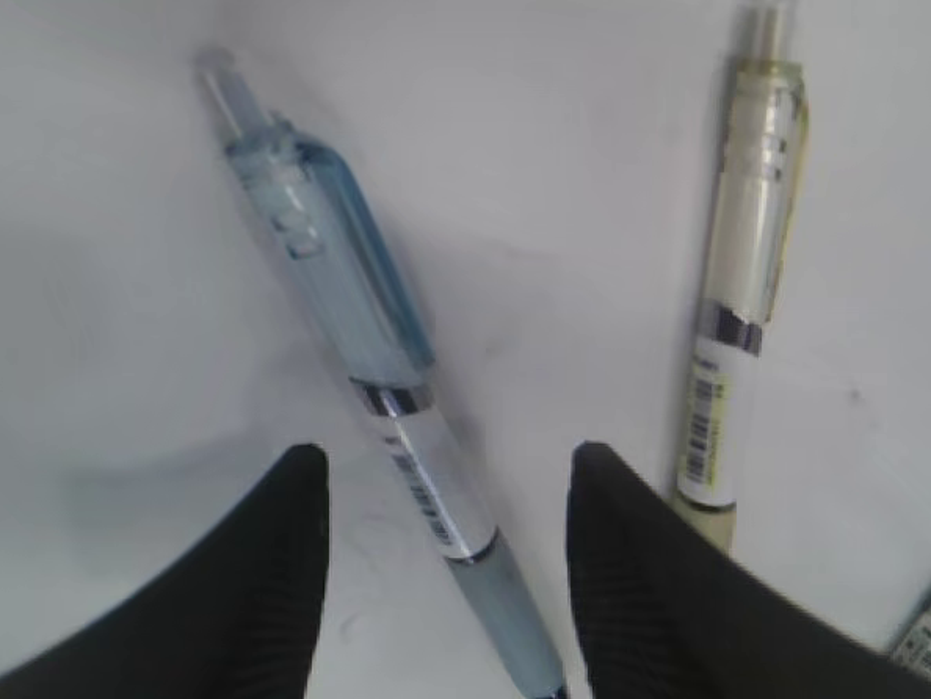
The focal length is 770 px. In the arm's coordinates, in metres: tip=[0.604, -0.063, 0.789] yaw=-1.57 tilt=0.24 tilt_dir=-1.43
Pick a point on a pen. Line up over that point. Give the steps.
Pen: at (301, 188)
Going straight down, the gripper lands at: (430, 453)
Error right in the image: about -0.020 m
Error up in the image: about 0.046 m
Image right, in the arm's axes = (cos(yaw), sin(yaw)) = (cos(-1.57), sin(-1.57)) = (0.001, -1.000)
Image up, in the arm's axes = (-sin(yaw), cos(yaw)) = (1.000, 0.001)
Move = error right * image right + error up * image up = -0.020 * (0.001, -1.000) + 0.046 * (1.000, 0.001) = (0.046, 0.020) m
Goal = tip + move = (0.604, -0.063) + (0.046, 0.020) = (0.650, -0.043) m
Length of the move = sqrt(0.046^2 + 0.020^2) = 0.050 m
Lined up already (within 0.02 m)? 0.050 >= 0.02, so no
